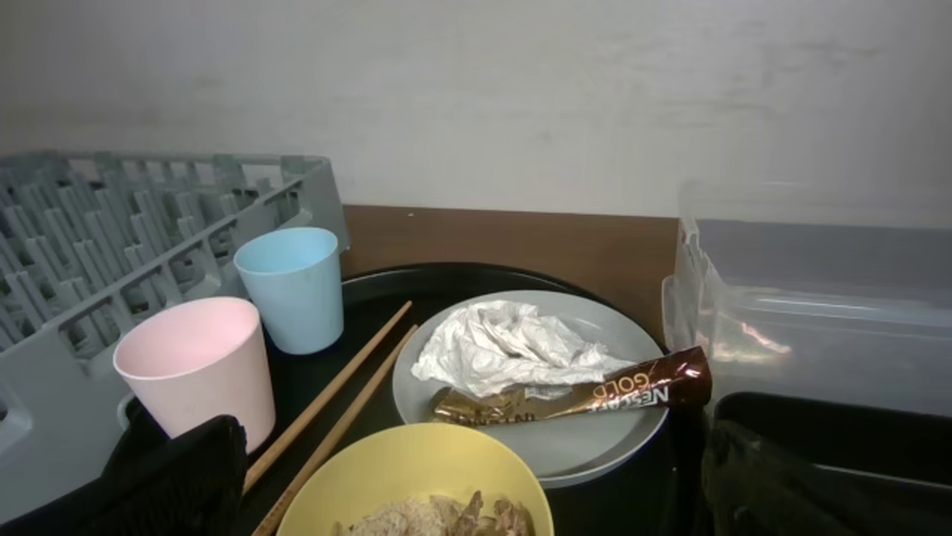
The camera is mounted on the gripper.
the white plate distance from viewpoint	29 cm
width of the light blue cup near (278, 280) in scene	6 cm
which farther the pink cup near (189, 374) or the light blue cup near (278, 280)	the light blue cup
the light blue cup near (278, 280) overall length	10 cm
